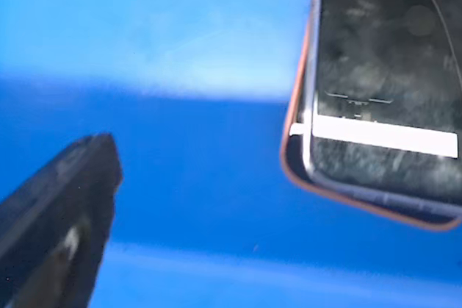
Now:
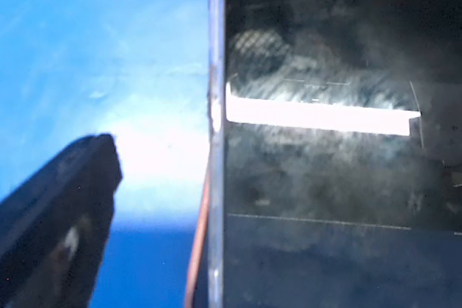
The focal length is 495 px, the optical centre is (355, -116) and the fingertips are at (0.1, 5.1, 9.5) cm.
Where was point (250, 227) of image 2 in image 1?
[334, 77]
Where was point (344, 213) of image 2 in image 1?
[399, 69]
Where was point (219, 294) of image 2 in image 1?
[309, 126]
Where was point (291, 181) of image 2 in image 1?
[363, 43]
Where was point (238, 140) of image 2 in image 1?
[328, 12]
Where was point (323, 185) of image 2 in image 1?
[384, 47]
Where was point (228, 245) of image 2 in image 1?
[318, 90]
